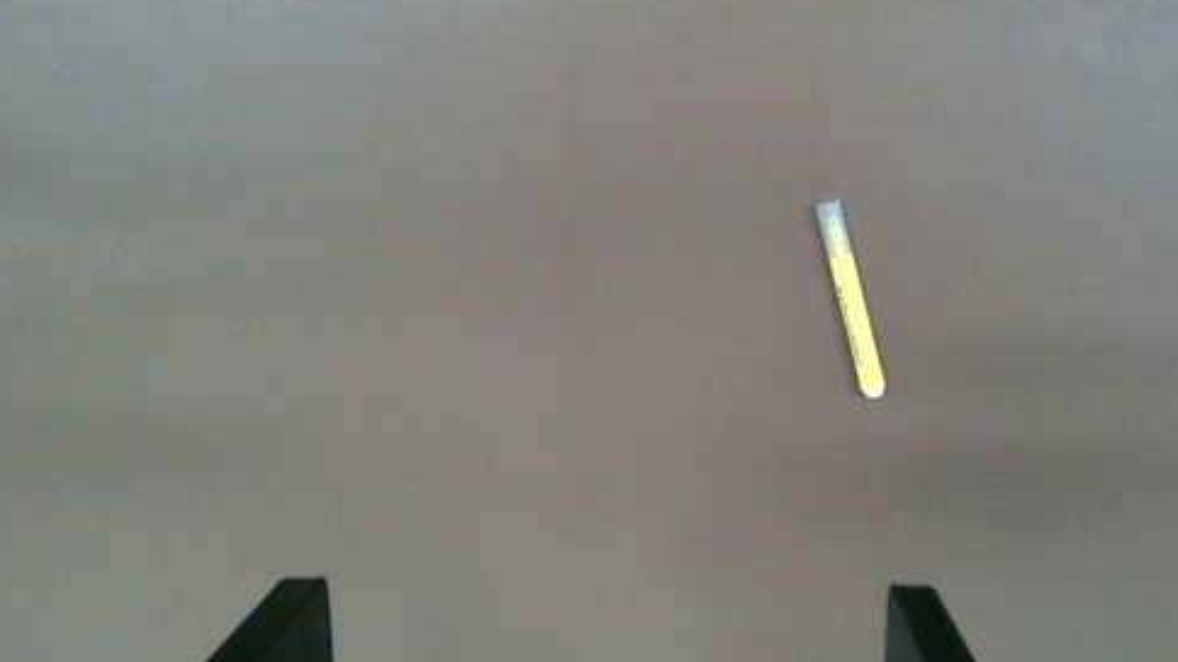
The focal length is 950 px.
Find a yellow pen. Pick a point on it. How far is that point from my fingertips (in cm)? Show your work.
Where the fingertips would meet: pixel (618, 604), depth ≈ 16.4 cm
Yellow pen: pixel (853, 300), depth ≈ 61.8 cm
Forward = object depth − fingertip depth = 61.8 − 16.4 = 45.4 cm
Right of the fingertips ≈ 12.4 cm
Down from the fingertips ≈ -3.4 cm
Distance = √(forward² + right² + down²) = √(45.4² + 12.4² + (-3.4)²) = 47.2 cm
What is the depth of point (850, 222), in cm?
61.1
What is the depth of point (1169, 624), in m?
0.663
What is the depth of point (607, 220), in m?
0.606
